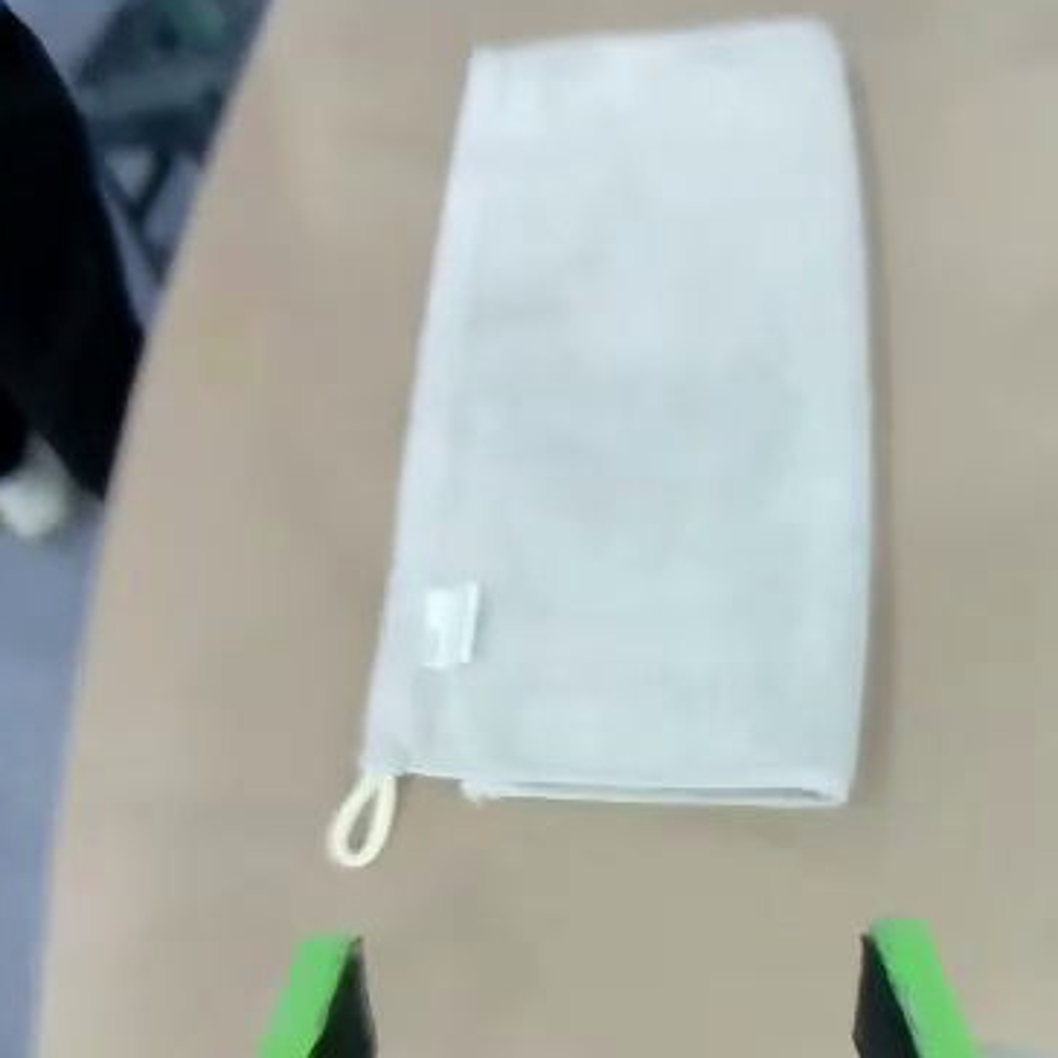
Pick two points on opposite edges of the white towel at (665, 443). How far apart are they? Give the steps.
Actual size ≈ 18.5 cm
Edges: (409, 437), (868, 448)
Size in pixels = √((868 - 409)² + (448 - 437)²) = 459 px
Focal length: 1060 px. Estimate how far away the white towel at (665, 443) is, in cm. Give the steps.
Depth = focal length × actual size / size in pixels = 1060 × 18.5 / 459 = 42.7 cm
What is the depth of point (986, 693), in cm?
38.0
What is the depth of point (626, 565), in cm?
40.2
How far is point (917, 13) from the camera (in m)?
0.45
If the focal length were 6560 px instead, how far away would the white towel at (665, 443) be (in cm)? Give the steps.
Depth = focal length × actual size / size in pixels = 6560 × 18.5 / 459 = 264.4 cm
